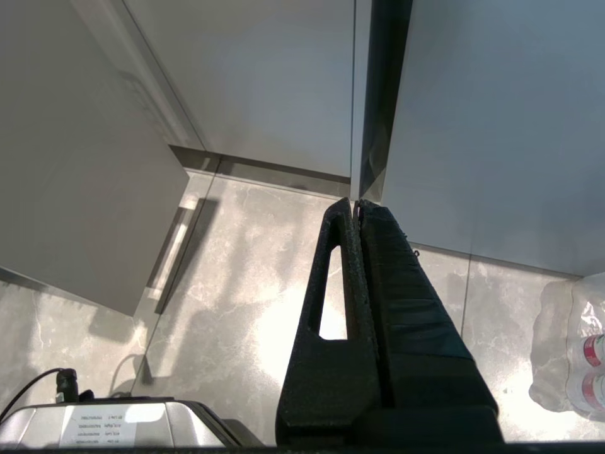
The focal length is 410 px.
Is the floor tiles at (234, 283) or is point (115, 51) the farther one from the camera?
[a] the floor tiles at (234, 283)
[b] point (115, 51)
a
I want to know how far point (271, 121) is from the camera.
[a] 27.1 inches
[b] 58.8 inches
a
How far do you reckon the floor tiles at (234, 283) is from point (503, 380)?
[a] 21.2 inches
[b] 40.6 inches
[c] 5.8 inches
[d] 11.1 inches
a
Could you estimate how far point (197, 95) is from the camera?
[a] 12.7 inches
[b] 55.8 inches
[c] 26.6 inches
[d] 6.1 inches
c
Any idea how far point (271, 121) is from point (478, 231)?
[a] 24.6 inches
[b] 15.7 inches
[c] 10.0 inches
b
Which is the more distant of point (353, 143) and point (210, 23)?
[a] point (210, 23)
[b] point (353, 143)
b
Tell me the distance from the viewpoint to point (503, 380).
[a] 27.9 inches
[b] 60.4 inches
a
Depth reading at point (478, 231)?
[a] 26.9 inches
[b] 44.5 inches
a
